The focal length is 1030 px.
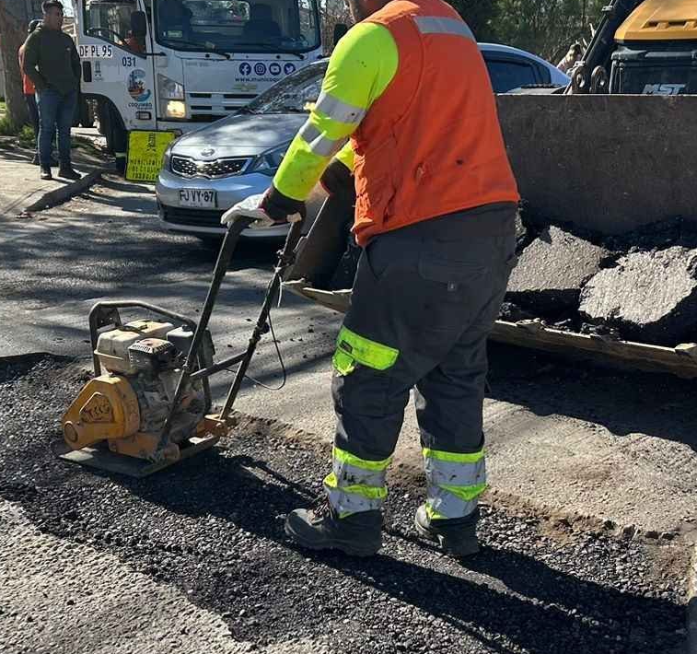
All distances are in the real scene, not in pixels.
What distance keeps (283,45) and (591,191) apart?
25.1ft

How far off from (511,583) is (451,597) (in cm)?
23

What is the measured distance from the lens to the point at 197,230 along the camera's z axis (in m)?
8.73

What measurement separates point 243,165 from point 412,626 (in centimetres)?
603

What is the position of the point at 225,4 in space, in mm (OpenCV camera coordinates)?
(-1452, -3803, 12243)

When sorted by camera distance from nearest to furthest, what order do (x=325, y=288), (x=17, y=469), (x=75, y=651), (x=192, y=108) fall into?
(x=75, y=651) < (x=17, y=469) < (x=325, y=288) < (x=192, y=108)

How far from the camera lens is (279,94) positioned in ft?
31.5

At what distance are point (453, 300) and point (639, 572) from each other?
111cm

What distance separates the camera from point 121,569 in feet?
11.4

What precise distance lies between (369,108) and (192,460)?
1.84 m

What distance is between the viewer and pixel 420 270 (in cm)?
325

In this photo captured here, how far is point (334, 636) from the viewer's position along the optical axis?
3.04 meters

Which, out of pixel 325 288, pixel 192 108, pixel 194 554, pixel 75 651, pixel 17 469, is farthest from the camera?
pixel 192 108

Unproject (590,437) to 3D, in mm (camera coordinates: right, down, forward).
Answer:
(1073, 487, 4535)

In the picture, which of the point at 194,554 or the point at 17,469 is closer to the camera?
the point at 194,554

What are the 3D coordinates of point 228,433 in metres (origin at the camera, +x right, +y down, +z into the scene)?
(-0.53, 0.47, 4.58)

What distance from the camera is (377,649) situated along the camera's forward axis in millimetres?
2972

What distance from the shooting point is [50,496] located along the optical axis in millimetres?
4056

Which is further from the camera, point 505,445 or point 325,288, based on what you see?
point 325,288

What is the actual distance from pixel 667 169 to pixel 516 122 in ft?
3.05

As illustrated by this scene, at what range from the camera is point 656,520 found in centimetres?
372

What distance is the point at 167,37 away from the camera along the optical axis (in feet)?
40.2

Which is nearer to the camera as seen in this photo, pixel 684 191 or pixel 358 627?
pixel 358 627
